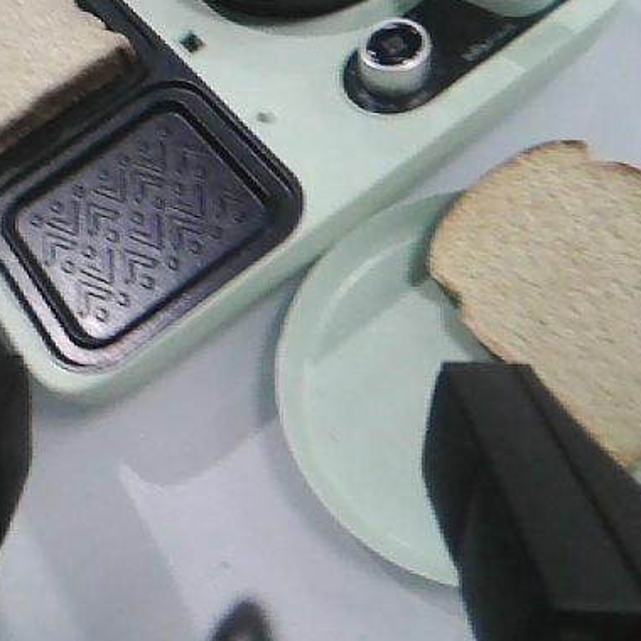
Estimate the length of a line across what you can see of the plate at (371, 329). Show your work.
Actual span: about 15.8 cm
Opposite edges: (355, 535), (408, 202)
Apparent span = sqrt((408 - 355)^2 + (535 - 202)^2) = 337 px
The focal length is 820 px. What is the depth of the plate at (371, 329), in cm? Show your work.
Depth = focal length * actual span / apparent span = 820 * 15.8 / 337 = 38.4 cm
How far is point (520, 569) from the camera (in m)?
0.08
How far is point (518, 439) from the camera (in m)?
0.09
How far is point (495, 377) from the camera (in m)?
0.11
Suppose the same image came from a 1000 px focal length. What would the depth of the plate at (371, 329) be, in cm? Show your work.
Depth = focal length * actual span / apparent span = 1000 * 15.8 / 337 = 46.9 cm
